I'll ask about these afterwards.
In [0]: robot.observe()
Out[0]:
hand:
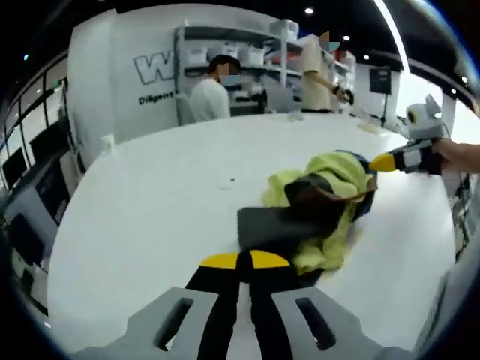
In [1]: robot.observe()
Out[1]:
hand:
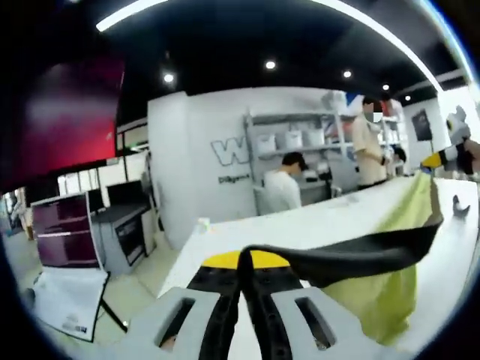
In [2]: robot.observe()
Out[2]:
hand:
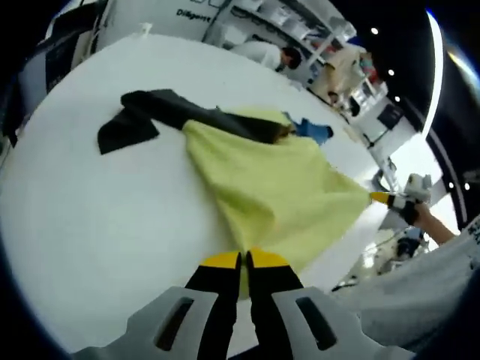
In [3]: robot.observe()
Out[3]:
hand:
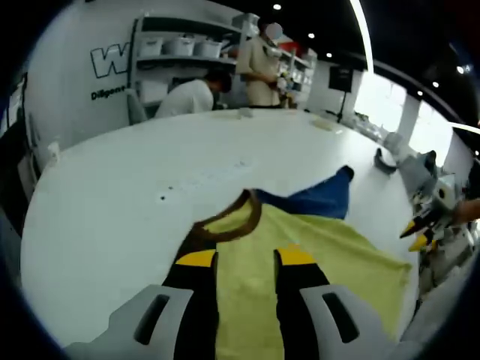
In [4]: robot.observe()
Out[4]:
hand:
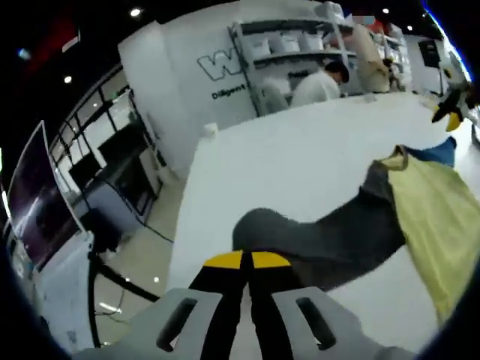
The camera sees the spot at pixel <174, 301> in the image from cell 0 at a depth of 5.0 cm.
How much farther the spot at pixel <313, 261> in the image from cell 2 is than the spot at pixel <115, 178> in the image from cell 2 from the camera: 6.8 cm.
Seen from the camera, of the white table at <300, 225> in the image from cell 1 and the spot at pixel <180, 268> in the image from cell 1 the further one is the white table at <300, 225> in the image from cell 1.
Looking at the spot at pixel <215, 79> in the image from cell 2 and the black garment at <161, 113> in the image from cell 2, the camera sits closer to the black garment at <161, 113> in the image from cell 2.
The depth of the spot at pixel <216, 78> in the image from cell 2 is 40.8 cm.
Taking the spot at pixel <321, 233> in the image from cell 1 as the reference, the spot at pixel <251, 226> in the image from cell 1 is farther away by 17.2 cm.
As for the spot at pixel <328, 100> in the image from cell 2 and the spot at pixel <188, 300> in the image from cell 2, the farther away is the spot at pixel <328, 100> in the image from cell 2.
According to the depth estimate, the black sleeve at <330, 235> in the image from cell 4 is 21.4 cm from the camera.
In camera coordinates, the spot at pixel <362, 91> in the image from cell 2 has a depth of 262.3 cm.
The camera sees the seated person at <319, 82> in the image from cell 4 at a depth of 101.7 cm.
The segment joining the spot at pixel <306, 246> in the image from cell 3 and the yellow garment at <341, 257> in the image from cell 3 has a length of 7.2 cm.
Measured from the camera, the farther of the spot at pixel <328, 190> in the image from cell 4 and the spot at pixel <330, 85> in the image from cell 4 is the spot at pixel <330, 85> in the image from cell 4.
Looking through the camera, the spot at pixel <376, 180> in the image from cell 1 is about 106.1 cm away.
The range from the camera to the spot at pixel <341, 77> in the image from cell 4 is 103.0 cm.
